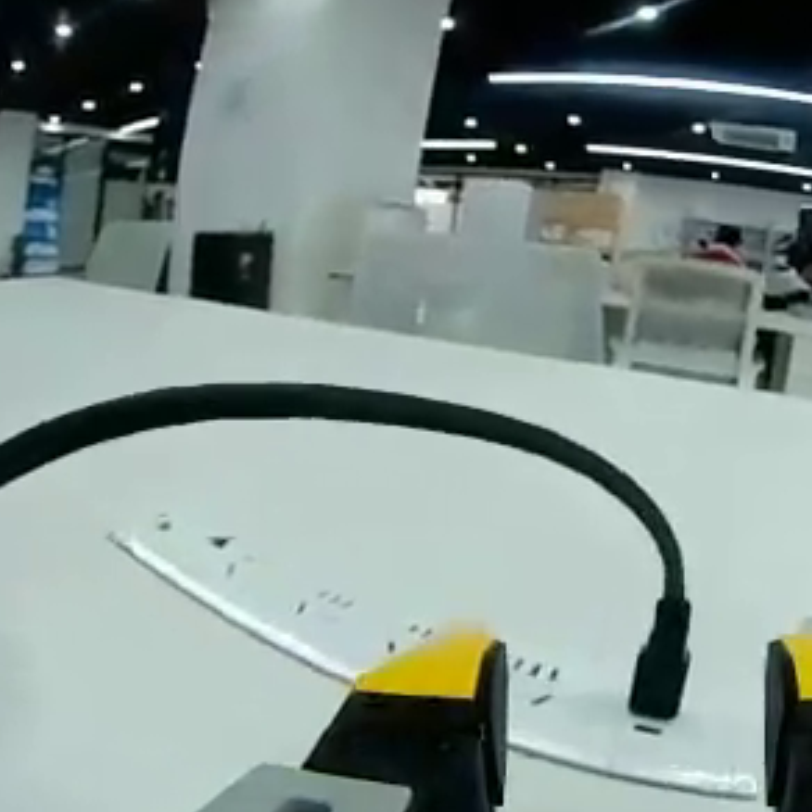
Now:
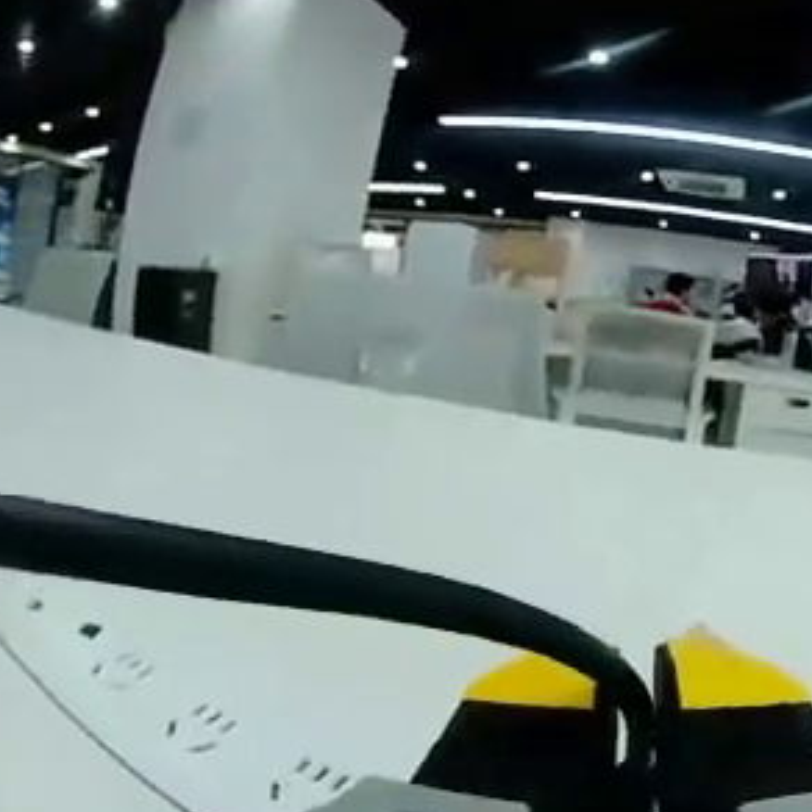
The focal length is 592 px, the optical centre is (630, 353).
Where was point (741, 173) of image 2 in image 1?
[791, 126]
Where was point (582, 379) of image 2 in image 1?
[637, 329]
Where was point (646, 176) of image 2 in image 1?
[697, 128]
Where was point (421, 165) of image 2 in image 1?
[471, 122]
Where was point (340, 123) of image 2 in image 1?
[390, 85]
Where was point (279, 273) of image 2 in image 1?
[335, 234]
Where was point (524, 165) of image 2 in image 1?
[575, 119]
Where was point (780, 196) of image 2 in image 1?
out of view
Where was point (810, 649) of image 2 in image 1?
out of view
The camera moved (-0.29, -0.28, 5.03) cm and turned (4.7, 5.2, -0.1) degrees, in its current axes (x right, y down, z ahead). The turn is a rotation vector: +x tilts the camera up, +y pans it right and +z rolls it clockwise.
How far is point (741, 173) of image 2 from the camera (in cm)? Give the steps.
Match in image 1: (791, 126)
Lens distortion: too large to triangulate
Depth by eye ~ 490.8 cm
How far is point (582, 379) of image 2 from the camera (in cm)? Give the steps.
Match in image 1: (637, 329)
Lens distortion: small
With the camera's turn undone = (637, 329) rotated by (-4.7, -5.2, 0.1) degrees = (583, 378)
Shift in x = 583 - 582 = 1 px, too small to triangulate
Depth by eye ~ 203.1 cm
